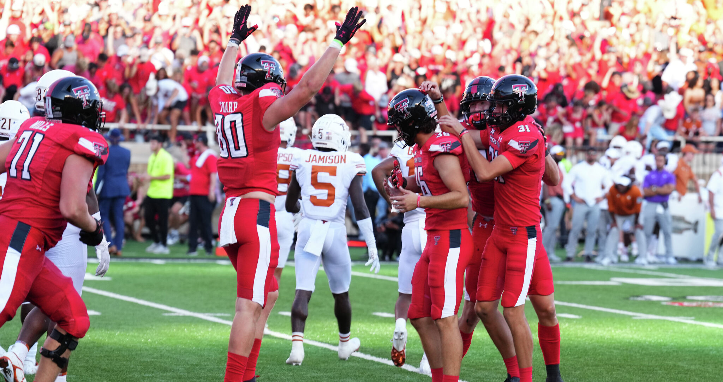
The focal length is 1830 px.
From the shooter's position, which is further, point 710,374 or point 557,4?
point 557,4

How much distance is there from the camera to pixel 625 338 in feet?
54.5

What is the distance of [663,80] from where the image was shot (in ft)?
138

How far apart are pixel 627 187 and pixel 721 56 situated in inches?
620

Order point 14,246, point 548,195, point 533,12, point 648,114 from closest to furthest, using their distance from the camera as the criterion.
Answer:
point 14,246 → point 548,195 → point 648,114 → point 533,12

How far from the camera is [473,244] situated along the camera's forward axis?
11.5 metres

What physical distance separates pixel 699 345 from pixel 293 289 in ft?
27.1

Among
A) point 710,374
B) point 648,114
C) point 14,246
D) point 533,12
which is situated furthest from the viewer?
point 533,12

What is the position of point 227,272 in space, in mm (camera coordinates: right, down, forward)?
(-1934, 1175, 26453)

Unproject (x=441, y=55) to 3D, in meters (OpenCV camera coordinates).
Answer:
(1.81, -3.07, 41.41)

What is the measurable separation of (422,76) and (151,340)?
77.7 feet

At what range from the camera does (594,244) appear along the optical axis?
3409cm

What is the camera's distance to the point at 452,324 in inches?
414

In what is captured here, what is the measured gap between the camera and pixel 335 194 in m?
14.6

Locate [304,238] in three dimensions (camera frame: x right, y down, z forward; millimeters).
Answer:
(-456, 384, 14617)

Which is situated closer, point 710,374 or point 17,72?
point 710,374

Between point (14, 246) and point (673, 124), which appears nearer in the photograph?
point (14, 246)

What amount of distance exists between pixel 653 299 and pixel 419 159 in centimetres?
1226

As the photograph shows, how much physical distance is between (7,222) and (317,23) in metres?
32.5

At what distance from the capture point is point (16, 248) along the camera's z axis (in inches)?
362

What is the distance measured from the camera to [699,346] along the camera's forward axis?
51.8ft

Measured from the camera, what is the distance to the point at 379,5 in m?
46.5

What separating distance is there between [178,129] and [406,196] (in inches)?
1014
